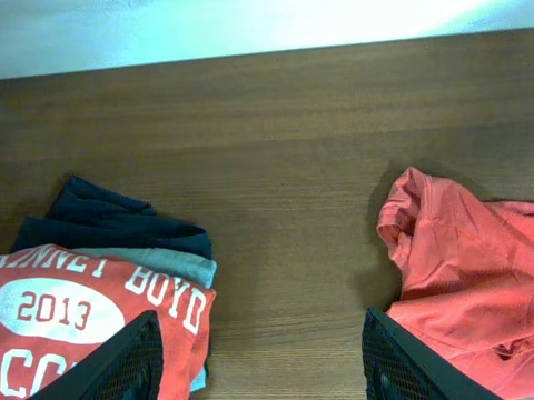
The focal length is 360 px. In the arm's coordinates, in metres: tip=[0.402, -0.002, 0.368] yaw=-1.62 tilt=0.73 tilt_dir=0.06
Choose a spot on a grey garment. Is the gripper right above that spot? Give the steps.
Grey garment: pixel (188, 266)
Where the gripper would land: (290, 307)
Gap right in the image ~ -0.114 m
Gap up in the image ~ 0.044 m
Image right, in the arm's axes = (cos(yaw), sin(yaw)) = (cos(-1.62), sin(-1.62)) = (-0.049, -0.999)
Image up, in the arm's axes = (-sin(yaw), cos(yaw)) = (0.999, -0.049)
Move = gap right * image right + gap up * image up = -0.114 * (-0.049, -0.999) + 0.044 * (0.999, -0.049) = (0.050, 0.112) m
New position = tip + move = (0.402, -0.002) + (0.050, 0.112) = (0.452, 0.110) m
Distance to move = sqrt(0.050**2 + 0.112**2) = 0.123 m
Lined up (within 0.02 m)? 0.123 >= 0.02, so no
